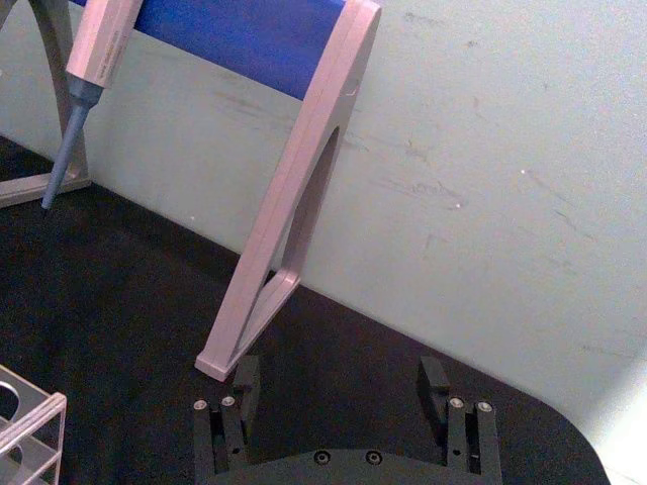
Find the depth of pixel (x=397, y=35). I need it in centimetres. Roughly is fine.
35
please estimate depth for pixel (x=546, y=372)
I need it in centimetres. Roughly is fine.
42
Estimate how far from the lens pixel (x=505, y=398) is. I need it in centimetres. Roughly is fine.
41
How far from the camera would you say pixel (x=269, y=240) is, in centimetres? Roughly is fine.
28
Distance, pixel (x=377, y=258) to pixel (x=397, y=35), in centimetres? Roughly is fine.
21
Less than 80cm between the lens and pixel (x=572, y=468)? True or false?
True.
